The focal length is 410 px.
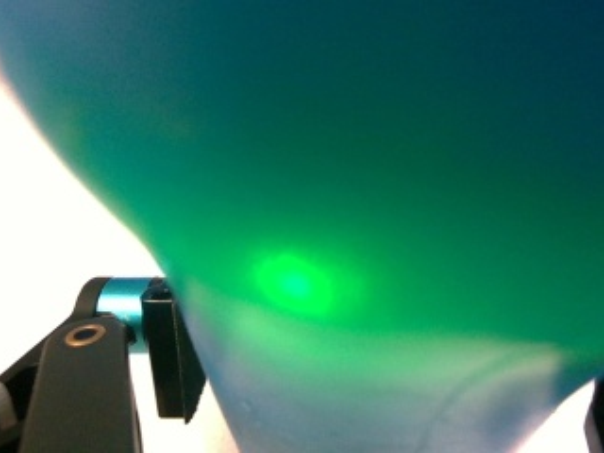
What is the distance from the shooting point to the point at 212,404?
0.505ft

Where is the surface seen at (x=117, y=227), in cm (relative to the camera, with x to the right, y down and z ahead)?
(-9.5, 0.0, 21.1)

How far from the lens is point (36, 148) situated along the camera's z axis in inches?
10.03

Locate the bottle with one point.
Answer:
(370, 189)

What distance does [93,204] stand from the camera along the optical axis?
222mm

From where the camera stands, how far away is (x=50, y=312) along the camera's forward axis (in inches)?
7.10

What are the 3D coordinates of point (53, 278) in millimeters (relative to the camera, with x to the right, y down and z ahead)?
(-117, 25, 192)

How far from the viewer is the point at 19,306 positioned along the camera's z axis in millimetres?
183

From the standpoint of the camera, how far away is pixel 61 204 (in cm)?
22.2

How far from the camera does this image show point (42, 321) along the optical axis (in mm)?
177

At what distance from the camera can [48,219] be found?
0.216 meters
